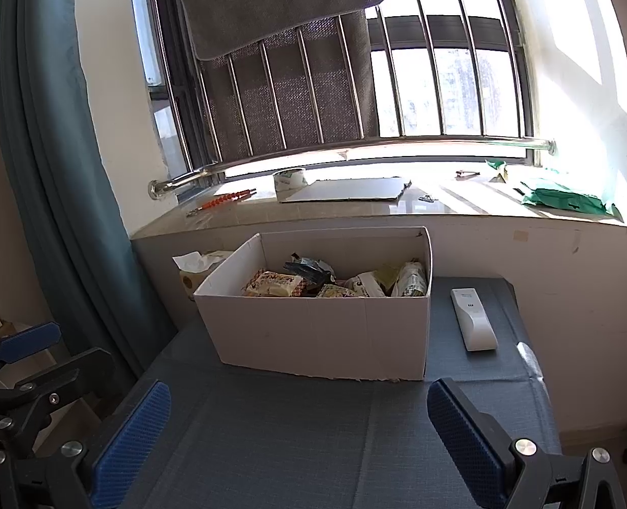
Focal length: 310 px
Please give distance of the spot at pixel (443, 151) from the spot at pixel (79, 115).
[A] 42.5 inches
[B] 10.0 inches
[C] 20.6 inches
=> [A] 42.5 inches
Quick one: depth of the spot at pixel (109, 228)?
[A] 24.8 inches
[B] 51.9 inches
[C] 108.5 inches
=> [A] 24.8 inches
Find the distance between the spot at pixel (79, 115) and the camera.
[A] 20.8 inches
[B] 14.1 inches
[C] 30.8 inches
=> [A] 20.8 inches
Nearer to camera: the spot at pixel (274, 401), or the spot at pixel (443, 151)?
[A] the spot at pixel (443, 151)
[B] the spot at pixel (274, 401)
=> [B] the spot at pixel (274, 401)
